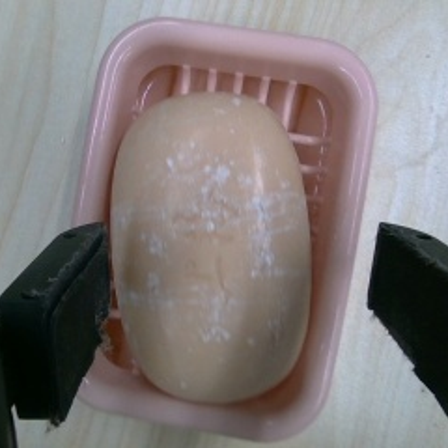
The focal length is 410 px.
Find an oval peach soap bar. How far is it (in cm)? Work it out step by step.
Pixel: (210, 230)
Edges: (203, 93), (217, 401)
Size in pixels = √((217 − 203)² + (401 − 93)²) = 308 px
Physical size ≈ 8.9 cm
Distance from the camera = focal length × physical size ÷ size in pixels = 410 × 8.9 ÷ 308 = 11.8 cm
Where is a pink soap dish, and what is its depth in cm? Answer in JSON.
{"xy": [174, 56], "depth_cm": 12.8}
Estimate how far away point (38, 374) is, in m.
0.068
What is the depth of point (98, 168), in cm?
12.5
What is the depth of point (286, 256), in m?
0.110
